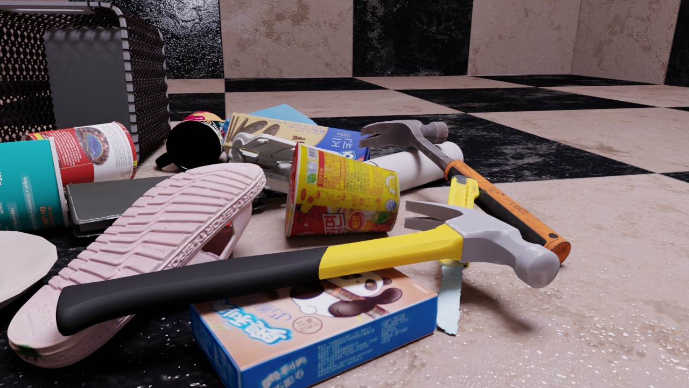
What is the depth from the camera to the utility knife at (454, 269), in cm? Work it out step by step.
Opposite edges: (466, 177), (443, 330)
Real size across the line of sight ≈ 13.8 cm
Apparent size = √((466 − 443)² + (330 − 177)²) = 155 px
Focal length ≈ 490 px
Distance = focal length × real size / apparent size = 490 × 13.8 / 155 = 43.6 cm
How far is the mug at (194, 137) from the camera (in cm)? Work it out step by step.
Opposite edges: (157, 158), (220, 157)
Real size across the line of sight ≈ 10.1 cm
Apparent size = √((220 − 157)² + (158 − 157)²) = 63 px
Distance = focal length × real size / apparent size = 490 × 10.1 / 63 = 78.6 cm
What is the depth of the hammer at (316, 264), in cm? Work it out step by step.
Opposite edges: (56, 302), (551, 251)
Real size across the line of sight ≈ 35.3 cm
Apparent size = √((551 − 56)² + (302 − 251)²) = 498 px
Distance = focal length × real size / apparent size = 490 × 35.3 / 498 = 34.7 cm
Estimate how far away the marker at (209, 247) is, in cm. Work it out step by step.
Opposite edges: (79, 235), (231, 224)
Real size across the line of sight ≈ 15.5 cm
Apparent size = √((231 − 79)² + (235 − 224)²) = 152 px
Distance = focal length × real size / apparent size = 490 × 15.5 / 152 = 50.0 cm
